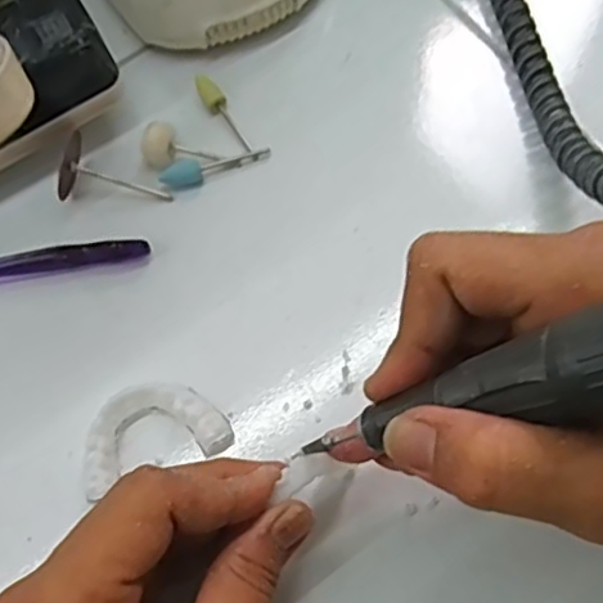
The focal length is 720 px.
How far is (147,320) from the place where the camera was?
12.51 inches

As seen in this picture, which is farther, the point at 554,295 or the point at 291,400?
the point at 291,400

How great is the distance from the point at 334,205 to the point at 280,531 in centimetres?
15.6

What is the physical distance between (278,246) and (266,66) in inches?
3.75

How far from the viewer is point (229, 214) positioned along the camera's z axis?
33.7 centimetres

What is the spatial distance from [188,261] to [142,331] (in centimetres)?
3.8

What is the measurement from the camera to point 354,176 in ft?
1.119

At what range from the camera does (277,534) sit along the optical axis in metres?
0.238

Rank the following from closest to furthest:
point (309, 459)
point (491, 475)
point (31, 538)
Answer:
point (491, 475) < point (309, 459) < point (31, 538)

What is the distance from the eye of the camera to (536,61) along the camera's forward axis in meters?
0.342

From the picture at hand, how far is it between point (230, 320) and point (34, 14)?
0.139 meters

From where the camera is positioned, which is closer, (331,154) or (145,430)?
(145,430)

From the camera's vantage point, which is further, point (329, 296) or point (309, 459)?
point (329, 296)

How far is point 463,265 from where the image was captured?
0.642ft

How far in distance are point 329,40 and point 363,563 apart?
0.250 metres

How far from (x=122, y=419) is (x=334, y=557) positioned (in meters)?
0.103

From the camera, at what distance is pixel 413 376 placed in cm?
21.0

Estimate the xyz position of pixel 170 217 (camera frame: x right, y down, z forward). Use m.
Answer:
(-0.058, -0.036, 0.338)

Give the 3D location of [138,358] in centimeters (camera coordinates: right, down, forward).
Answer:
(-6.8, 2.5, 31.0)

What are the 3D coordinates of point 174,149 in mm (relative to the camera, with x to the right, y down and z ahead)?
(-56, -66, 344)

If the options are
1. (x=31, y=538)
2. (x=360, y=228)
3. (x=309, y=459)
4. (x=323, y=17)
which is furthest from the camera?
(x=323, y=17)

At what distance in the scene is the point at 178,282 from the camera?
325 millimetres

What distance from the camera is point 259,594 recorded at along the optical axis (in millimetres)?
225
